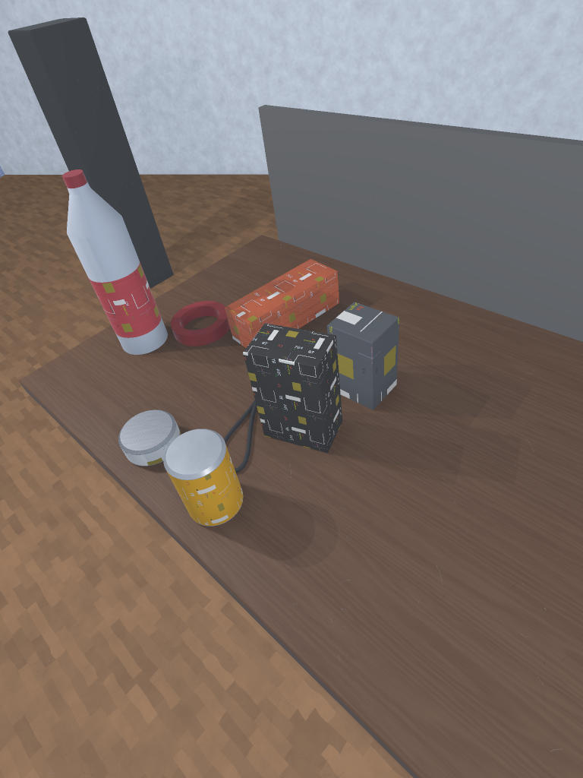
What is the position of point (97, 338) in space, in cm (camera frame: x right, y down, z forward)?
(-38.2, -10.0, 92.5)

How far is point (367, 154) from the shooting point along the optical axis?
0.892 metres

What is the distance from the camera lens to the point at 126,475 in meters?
0.670

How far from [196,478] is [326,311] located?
0.480m

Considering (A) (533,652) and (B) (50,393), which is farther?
(B) (50,393)

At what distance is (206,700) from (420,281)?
1001 mm

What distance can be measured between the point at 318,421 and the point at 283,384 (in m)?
0.069

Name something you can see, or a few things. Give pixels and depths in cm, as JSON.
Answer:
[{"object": "box", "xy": [366, 353], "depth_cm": 63.1}, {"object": "can", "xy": [204, 476], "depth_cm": 52.2}]

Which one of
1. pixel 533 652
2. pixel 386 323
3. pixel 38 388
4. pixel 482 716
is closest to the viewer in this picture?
pixel 482 716

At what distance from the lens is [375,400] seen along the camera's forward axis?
691 mm

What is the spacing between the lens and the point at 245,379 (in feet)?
2.574

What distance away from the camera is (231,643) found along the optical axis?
1082 millimetres

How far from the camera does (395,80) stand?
2.549m

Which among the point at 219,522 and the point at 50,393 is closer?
the point at 219,522

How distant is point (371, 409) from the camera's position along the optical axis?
70.0 centimetres

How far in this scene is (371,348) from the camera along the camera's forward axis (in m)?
0.617

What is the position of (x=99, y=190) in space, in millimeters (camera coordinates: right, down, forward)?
(-778, -806, 1905)

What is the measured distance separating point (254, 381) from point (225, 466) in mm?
122
